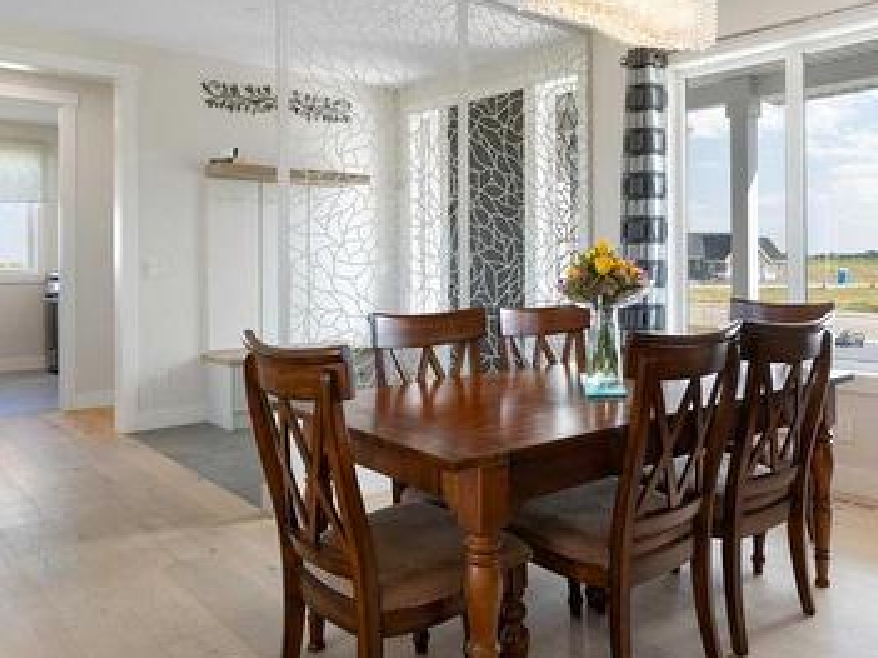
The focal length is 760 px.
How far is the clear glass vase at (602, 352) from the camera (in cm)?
242.8
